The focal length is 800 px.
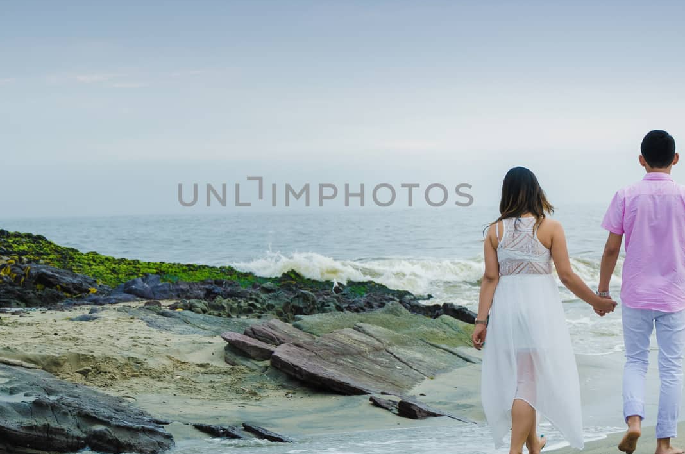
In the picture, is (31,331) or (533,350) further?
(31,331)

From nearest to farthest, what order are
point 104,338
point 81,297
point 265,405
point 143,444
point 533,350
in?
1. point 533,350
2. point 143,444
3. point 265,405
4. point 104,338
5. point 81,297

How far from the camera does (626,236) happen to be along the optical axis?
16.7ft

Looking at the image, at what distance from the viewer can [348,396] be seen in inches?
331

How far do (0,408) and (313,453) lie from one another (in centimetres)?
249

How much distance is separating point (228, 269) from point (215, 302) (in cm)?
974

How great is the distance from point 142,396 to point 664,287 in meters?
5.14

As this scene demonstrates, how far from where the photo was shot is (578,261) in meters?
28.0

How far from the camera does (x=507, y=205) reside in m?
5.14

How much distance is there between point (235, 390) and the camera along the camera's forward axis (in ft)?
27.9

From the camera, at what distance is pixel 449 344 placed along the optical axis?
11619 millimetres

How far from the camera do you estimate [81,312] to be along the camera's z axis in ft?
39.9

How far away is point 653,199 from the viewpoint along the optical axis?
4.98 m

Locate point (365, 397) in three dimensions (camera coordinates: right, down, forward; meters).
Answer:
(0.24, 1.76, 8.34)

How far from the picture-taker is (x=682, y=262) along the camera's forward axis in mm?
4929

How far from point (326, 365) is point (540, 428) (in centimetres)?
256

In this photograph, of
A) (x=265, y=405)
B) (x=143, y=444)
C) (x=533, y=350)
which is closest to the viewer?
(x=533, y=350)

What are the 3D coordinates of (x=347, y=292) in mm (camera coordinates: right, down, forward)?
(102, 1441, 17792)

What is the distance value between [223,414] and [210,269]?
1506 centimetres

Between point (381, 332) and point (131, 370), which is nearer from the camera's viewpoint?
point (131, 370)

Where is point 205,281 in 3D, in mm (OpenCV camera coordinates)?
(-3117, 1245, 18143)

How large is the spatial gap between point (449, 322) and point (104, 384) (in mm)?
5858
